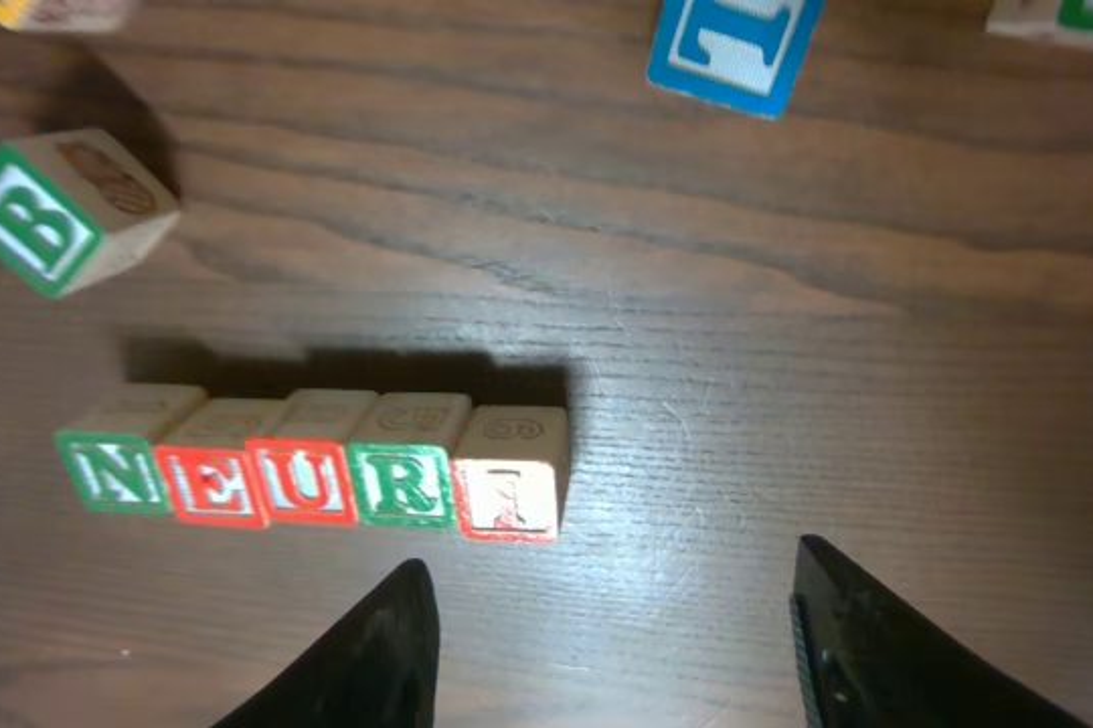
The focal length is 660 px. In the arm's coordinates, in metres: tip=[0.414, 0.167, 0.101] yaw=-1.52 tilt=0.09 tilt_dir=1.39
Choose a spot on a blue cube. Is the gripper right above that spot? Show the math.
Blue cube: at (729, 53)
Going straight down, the gripper lands at: (630, 332)
Gap right in the picture ≈ 0.020 m
Gap up in the picture ≈ 0.075 m
Picture right, in the arm's axes = (cos(yaw), sin(yaw)) = (cos(-1.52), sin(-1.52)) = (0.051, -0.999)
Picture up, in the arm's axes = (-sin(yaw), cos(yaw)) = (0.999, 0.051)
Move = gap right × picture right + gap up × picture up = 0.020 × (0.051, -0.999) + 0.075 × (0.999, 0.051) = (0.076, -0.016) m
Goal = tip + move = (0.414, 0.167) + (0.076, -0.016) = (0.490, 0.151) m
Length of the move = √(0.076² + (-0.016)²) = 0.078 m
Lined up (within 0.02 m)? 0.078 ≥ 0.02, so no
